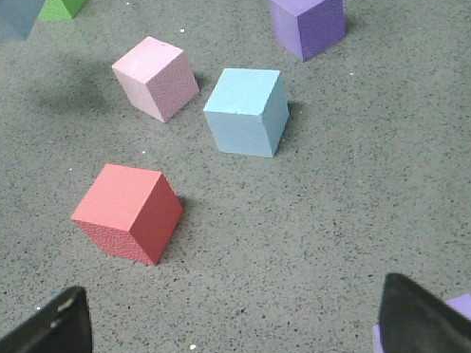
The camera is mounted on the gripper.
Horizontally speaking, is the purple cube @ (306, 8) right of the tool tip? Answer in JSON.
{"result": true}

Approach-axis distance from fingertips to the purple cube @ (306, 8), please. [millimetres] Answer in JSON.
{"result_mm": 435}

